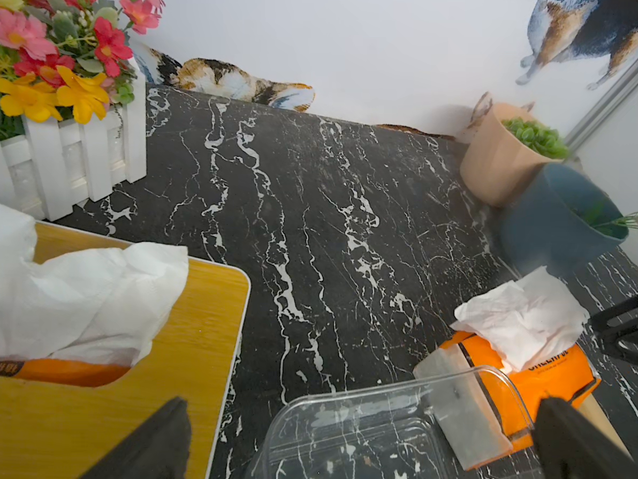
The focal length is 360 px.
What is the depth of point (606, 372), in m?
0.473
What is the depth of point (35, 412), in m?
0.157
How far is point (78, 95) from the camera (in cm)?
21.4
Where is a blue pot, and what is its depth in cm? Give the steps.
Pixel: (548, 236)
Endpoints: (518, 269), (599, 188)
Size in the image = sqrt((599 - 518)**2 + (269 - 188)**2) = 115 px
Real size ~ 16.5 cm
Distance from the camera = focal length * real size / size in the image = 360 * 16.5 / 115 = 51.7 cm
